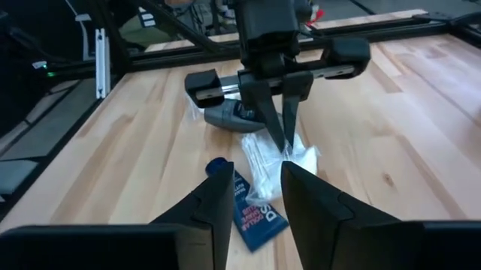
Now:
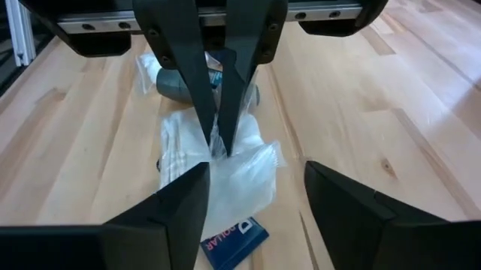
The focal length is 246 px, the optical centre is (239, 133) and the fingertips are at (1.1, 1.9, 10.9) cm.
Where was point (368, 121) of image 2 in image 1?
[374, 145]
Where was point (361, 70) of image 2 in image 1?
[371, 105]
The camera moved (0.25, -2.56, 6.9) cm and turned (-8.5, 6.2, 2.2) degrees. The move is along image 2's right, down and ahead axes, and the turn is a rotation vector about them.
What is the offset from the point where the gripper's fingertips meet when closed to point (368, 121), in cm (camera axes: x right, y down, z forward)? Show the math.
In image 1: (374, 145)
Lens distortion: small
With the camera's turn undone = (374, 145) rotated by (8.5, -6.2, -2.2) degrees = (341, 104)
Disparity in x = 341 − 368 = -27 px
Pixels from centre = 341 − 239 = 102 px
Depth = (focal length × move right − pixels from centre × move ahead) / disparity = (246 × 0.25 − 102 × 6.9) / (-27) = (61.5 − 703.8) / (-27) = -642.3 / (-27) = 23.8 cm
Right of the camera = (x − centre x) × depth / focal length = (368 − 239) × 23.8 / 246 = 12.5 cm
Down from the camera = (y − centre y) × depth / focal length = (121 − 133) × 23.8 / 246 = -1.2 cm
From the fingertips = (right, down, depth) − fingertips = (12.5, -1.2, 23.8) − (1.1, 1.9, 10.9) = (11.4, -3.1, 12.9) cm
Would closing now pinch that exact spot? no
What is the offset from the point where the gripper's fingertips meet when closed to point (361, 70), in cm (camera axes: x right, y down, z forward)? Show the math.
In image 1: (371, 105)
Lens distortion: small
With the camera's turn undone = (371, 105) rotated by (8.5, -6.2, -2.2) degrees = (340, 65)
Disparity in x = 340 − 361 = -21 px
Pixels from centre = 340 − 239 = 101 px
Depth = (focal length × move right − pixels from centre × move ahead) / disparity = (246 × 0.25 − 101 × 6.9) / (-21) = (61.5 − 696.9) / (-21) = -635.4 / (-21) = 30.3 cm
Right of the camera ≈ 15.3 cm
Down from the camera ≈ -7.8 cm
From the fingertips = (right, down, depth) − fingertips = (15.3, -7.8, 30.3) − (1.1, 1.9, 10.9) = (14.2, -9.7, 19.4) cm
Would closing now pinch that exact spot? no
